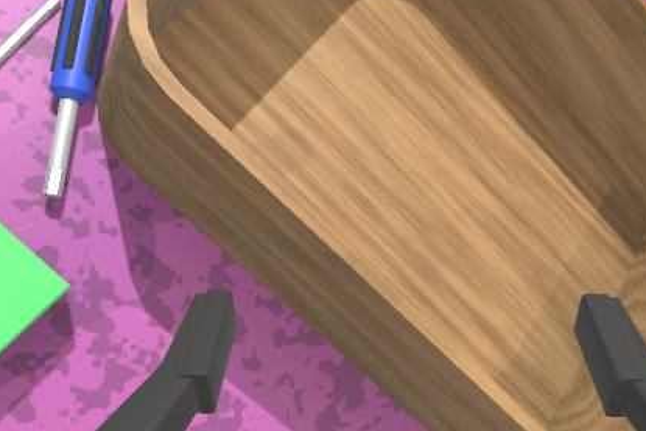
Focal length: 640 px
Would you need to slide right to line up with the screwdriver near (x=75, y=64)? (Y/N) N
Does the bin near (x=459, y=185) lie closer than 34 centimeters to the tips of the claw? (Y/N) Y
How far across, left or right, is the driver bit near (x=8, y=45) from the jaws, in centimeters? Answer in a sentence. Relative to the jaws, the side-to-side position of the driver bit near (x=8, y=45) is 15 centimeters left.
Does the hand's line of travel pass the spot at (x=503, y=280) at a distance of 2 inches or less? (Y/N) N
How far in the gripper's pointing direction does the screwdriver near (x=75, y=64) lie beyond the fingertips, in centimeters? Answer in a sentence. The forward distance from the fingertips along the gripper's pointing direction to the screwdriver near (x=75, y=64) is 10 centimeters.
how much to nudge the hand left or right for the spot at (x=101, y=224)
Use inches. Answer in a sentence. Measured sideways from the fingers, the position of the spot at (x=101, y=224) is 5 inches left.
